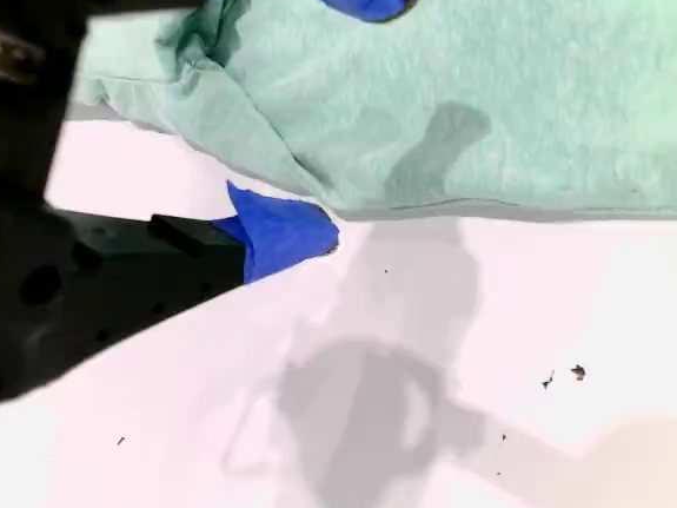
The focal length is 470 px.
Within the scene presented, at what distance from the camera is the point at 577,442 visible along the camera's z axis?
0.079 meters

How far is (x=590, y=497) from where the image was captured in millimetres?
76

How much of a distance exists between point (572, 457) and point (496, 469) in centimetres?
1.4

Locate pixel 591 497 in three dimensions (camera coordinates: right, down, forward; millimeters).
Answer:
(43, 41, 76)

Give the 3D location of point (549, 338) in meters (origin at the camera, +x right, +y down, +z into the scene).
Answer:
(0.039, 0.016, 0.085)

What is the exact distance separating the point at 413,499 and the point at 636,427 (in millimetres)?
45

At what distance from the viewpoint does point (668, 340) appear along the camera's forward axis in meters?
0.074

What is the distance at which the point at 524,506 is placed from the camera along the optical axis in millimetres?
82

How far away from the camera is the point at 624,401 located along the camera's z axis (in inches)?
2.98

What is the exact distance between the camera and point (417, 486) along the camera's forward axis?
0.309 feet

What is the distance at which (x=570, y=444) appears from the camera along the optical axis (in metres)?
0.079

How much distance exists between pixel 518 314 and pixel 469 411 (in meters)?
0.022

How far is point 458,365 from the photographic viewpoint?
94 millimetres

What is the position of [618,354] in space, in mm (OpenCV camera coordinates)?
(48, 17, 78)

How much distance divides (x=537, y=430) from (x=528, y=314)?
0.021 metres

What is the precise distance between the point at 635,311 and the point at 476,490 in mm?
44

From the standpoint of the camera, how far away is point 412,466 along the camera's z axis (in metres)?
0.096
